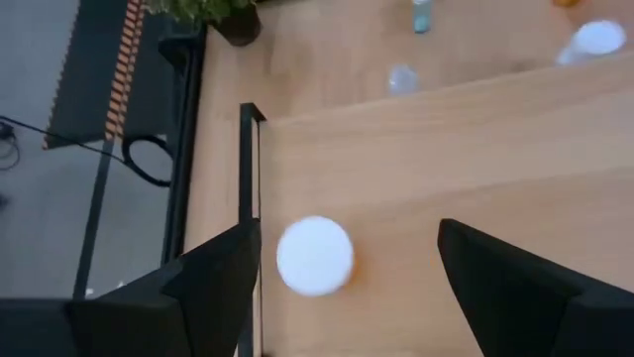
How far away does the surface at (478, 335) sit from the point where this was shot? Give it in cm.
9 cm.

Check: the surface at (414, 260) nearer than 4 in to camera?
Nope.

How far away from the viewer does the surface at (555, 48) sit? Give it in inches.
16 in.

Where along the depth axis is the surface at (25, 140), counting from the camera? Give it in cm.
193 cm.

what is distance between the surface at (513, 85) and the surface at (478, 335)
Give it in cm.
24 cm.

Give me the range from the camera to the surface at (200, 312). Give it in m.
0.07 m.

